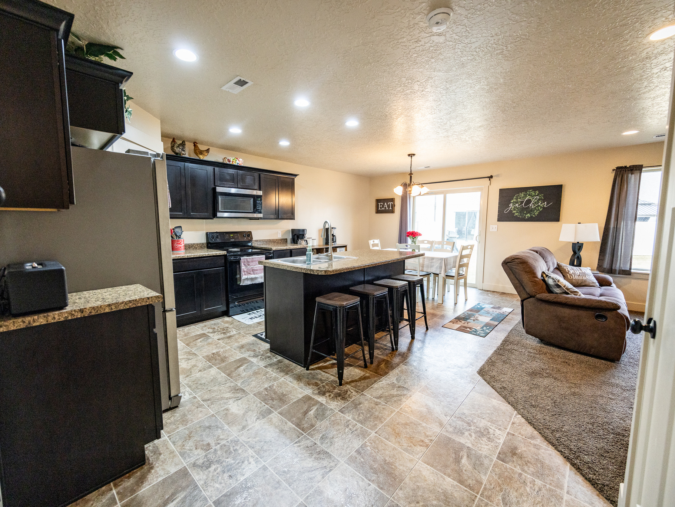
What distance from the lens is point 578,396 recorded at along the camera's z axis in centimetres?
227

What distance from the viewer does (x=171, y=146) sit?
383 cm

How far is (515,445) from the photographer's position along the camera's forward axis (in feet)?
5.67

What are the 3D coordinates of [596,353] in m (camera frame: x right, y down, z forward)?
(2.58, 1.00, 2.93)

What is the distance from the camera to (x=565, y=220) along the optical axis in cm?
495

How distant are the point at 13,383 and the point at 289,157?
4651 mm

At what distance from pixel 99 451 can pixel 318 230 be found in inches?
206

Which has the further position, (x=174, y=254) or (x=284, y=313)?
(x=174, y=254)

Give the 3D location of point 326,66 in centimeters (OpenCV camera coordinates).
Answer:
(-9, -141, 211)

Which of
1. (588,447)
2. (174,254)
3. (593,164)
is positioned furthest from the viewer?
(593,164)

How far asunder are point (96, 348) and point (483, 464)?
2084 millimetres

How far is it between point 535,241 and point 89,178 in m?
6.21

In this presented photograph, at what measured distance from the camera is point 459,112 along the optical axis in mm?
3068

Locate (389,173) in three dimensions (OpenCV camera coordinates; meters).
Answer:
(1.25, -1.95, 6.97)

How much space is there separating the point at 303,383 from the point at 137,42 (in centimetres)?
271

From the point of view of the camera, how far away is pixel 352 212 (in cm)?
712

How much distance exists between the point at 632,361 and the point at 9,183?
473 centimetres

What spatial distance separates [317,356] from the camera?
271 centimetres

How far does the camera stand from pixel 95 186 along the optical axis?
1.51 meters

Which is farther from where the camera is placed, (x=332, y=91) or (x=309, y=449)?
(x=332, y=91)

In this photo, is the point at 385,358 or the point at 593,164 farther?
the point at 593,164

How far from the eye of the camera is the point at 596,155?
15.2 ft

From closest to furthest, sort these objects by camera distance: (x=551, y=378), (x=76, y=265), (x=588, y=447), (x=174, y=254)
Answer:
1. (x=76, y=265)
2. (x=588, y=447)
3. (x=551, y=378)
4. (x=174, y=254)
